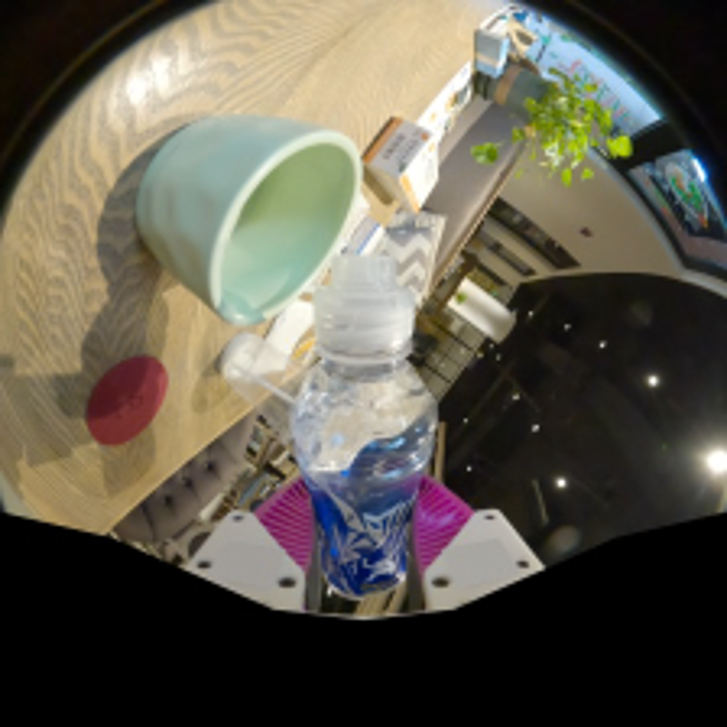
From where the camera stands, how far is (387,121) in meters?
0.222

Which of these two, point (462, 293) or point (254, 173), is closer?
point (254, 173)

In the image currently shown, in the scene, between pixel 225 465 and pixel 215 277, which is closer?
pixel 215 277

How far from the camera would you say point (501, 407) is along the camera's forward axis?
427.2 centimetres

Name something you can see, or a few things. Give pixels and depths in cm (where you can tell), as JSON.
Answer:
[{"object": "light wooden desk", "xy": [98, 147]}, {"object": "blue label", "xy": [365, 533]}, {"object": "leafy green plant", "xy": [572, 121]}, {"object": "pale green ceramic mug", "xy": [251, 202]}, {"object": "small red bottle cap", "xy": [128, 400], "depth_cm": 15.8}]

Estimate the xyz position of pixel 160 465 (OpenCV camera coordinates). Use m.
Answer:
(-0.247, 0.125, 0.257)

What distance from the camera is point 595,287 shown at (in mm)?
2835

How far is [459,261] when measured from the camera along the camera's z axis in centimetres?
364.0

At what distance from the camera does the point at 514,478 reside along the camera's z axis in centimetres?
317.5

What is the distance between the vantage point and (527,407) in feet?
12.001

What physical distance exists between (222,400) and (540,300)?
17.625 feet

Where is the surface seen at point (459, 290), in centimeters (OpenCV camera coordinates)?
(169.5, -129.1, 482.1)

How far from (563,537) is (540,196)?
11.286ft

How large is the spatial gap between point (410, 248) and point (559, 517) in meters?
3.008

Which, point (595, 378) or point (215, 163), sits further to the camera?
point (595, 378)

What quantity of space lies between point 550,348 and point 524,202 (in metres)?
2.261

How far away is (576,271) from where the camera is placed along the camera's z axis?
128.23 inches

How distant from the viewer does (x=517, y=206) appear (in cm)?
263.6
